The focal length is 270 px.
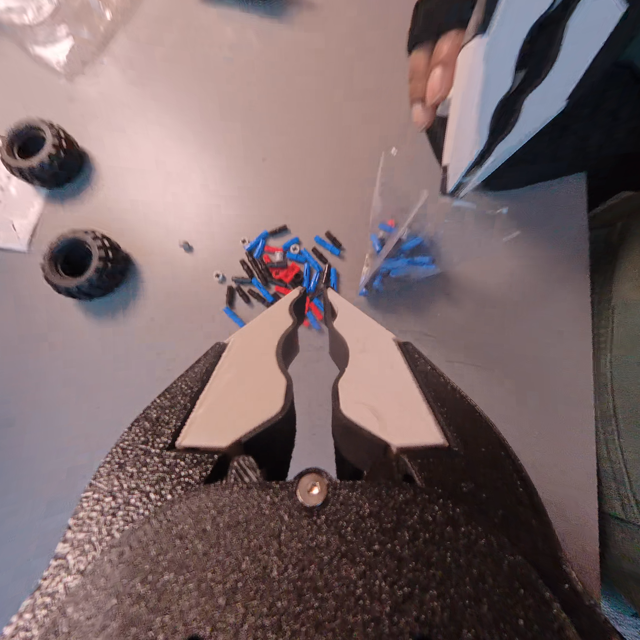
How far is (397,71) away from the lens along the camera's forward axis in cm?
24.3

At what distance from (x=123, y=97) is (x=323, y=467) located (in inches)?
14.57

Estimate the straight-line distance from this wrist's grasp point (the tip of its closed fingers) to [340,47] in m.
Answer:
0.259

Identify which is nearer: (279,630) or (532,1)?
(279,630)

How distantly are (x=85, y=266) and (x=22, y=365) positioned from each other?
9.2 centimetres

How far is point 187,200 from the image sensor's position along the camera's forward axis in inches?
9.17

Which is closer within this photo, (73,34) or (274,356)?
(274,356)

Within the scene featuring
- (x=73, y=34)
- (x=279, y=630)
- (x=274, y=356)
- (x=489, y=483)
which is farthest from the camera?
(x=73, y=34)

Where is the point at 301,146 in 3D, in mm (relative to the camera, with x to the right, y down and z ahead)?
(-16, -153, 237)

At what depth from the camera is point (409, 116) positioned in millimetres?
236

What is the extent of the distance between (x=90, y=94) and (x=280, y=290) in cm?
26.7

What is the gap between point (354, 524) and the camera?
0.156 ft

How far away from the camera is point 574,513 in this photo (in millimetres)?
184

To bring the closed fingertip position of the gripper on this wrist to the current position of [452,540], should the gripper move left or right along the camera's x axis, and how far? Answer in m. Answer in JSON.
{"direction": "right", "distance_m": 0.022}

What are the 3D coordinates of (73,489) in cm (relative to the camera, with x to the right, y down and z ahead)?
(-18.4, 12.7, 20.0)

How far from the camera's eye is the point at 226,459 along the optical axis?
6.2 cm

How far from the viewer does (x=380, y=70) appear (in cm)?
24.4

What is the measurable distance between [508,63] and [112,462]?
212 mm

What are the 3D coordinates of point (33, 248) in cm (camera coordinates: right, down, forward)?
(-24.7, -6.1, 23.1)

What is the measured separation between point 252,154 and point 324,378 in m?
0.204

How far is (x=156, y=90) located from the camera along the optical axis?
25.0 cm

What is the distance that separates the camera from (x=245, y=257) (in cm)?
22.3

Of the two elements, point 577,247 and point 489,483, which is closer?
point 489,483

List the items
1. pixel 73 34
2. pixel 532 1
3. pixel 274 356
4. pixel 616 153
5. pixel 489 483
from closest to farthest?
pixel 489 483, pixel 274 356, pixel 532 1, pixel 616 153, pixel 73 34

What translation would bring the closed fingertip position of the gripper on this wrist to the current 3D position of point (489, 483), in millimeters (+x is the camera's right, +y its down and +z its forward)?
(36, 49, -95)

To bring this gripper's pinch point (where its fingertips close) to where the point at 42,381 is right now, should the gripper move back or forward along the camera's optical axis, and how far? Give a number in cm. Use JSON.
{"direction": "forward", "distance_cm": 6.1}
